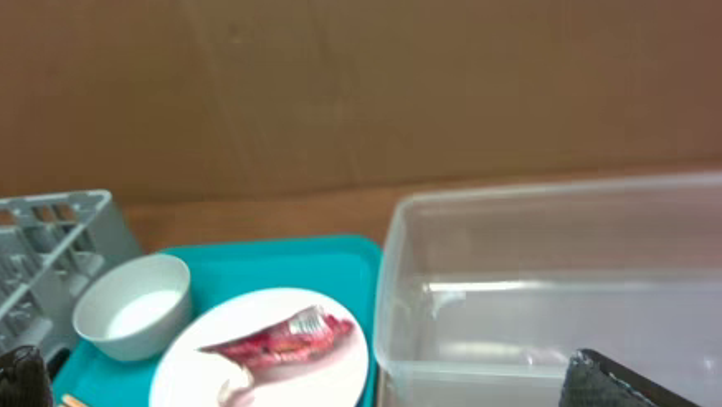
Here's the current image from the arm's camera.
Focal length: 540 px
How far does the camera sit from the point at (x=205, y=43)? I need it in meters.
0.616 m

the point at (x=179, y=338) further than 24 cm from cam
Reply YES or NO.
YES

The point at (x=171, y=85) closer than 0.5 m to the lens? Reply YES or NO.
NO

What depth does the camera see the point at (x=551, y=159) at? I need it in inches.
25.4 in

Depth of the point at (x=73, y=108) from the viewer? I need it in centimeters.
69.9 cm

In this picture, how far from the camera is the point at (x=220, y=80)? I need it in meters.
0.642 m

